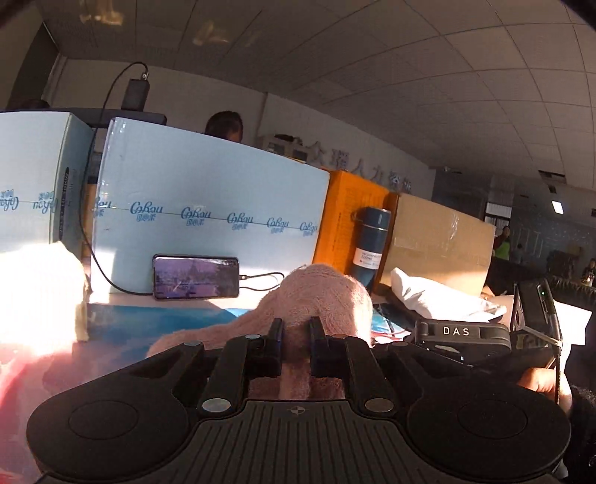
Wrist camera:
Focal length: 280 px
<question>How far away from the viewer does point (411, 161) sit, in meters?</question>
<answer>Roughly 5.523 meters.</answer>
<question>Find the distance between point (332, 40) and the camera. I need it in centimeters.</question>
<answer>212.1 centimeters or so.</answer>
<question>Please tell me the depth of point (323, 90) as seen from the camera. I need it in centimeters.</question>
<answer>I'd estimate 343.4 centimeters.</answer>
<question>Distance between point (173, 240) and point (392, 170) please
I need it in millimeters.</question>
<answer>Roughly 5617 millimeters in a straight line.</answer>
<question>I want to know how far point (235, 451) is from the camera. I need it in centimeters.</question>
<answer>The depth is 4.5 centimeters.</answer>
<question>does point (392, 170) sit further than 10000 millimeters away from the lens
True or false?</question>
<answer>false</answer>
